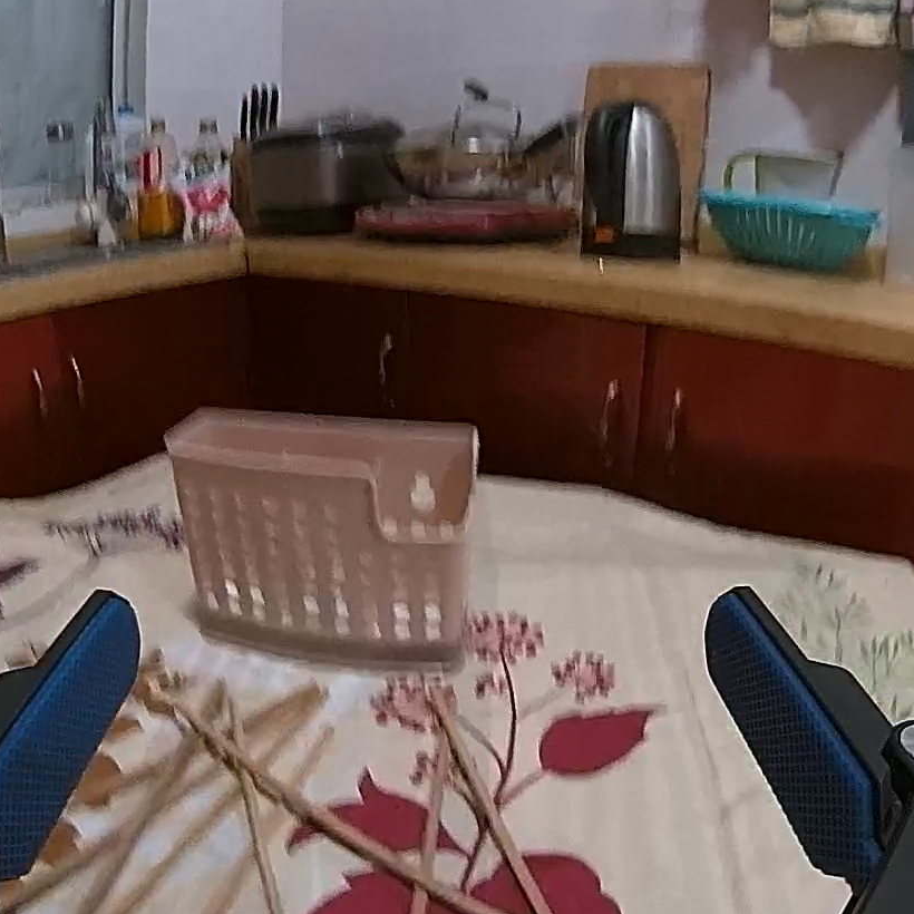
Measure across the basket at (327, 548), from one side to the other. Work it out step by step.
Physical size ≈ 15.8 cm
Opposite edges: (308, 656), (323, 417)
Size in pixels = √((323 - 308)² + (656 - 417)²) = 239 px
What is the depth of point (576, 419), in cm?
83.2
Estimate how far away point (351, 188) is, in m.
1.236
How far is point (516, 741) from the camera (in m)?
0.359
